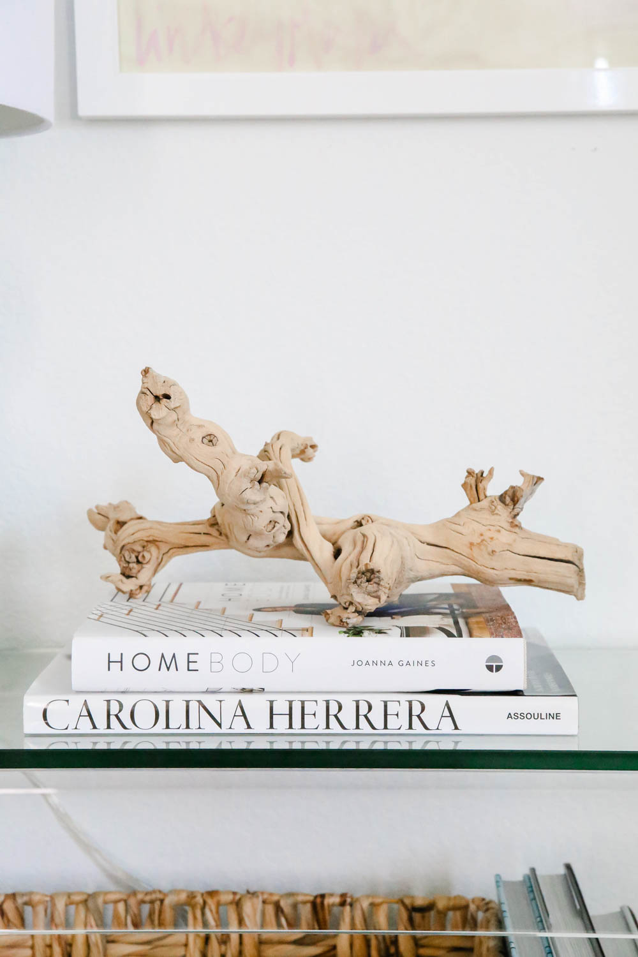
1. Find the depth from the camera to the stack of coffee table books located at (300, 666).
Approx. 79.0 centimetres.
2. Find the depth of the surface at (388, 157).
Approx. 95.8 centimetres.
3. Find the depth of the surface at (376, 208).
Approx. 96.4 centimetres.
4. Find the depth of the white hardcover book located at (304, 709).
Approx. 78.4 centimetres.
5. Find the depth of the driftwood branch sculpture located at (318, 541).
Approx. 82.2 centimetres.
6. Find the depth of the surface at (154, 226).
Approx. 96.8 centimetres.
